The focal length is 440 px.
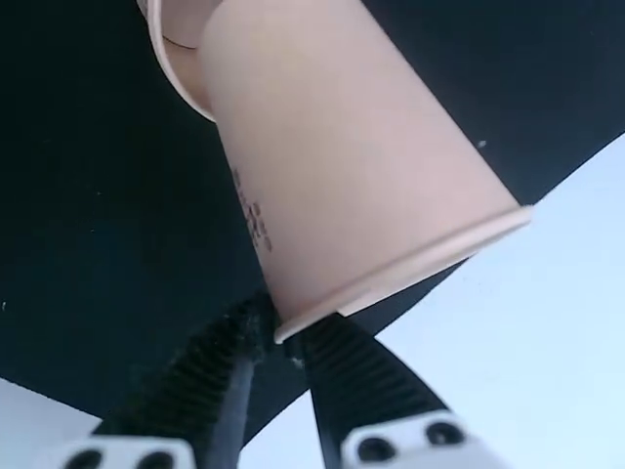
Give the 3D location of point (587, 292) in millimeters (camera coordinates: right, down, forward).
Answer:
(288, 66, 458)

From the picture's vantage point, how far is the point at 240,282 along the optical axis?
0.36 m

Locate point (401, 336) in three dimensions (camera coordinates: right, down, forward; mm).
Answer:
(100, 115, 470)

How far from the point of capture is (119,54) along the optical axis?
8.45 inches

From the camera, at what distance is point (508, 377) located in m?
0.46

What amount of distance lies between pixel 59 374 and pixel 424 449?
0.32m

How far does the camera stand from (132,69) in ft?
0.73

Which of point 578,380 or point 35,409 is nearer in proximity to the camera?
point 35,409

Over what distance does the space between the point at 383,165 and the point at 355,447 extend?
0.197ft

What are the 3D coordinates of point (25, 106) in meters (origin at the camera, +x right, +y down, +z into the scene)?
(-0.131, -0.056, 0.207)

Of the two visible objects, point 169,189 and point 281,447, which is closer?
point 169,189

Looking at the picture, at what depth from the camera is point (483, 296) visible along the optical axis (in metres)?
0.47

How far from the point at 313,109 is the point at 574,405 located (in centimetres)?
48.6

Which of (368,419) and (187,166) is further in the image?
(187,166)

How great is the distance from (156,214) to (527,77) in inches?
11.86

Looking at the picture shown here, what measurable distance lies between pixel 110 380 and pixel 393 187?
0.33 m

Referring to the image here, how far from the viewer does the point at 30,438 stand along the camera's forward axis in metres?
0.33

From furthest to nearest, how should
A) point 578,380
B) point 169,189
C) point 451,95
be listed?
point 578,380
point 451,95
point 169,189

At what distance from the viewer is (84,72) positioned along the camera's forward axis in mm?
212

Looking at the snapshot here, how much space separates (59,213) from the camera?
0.24m

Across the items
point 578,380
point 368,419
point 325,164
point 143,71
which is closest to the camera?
point 368,419

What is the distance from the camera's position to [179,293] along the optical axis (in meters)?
0.33
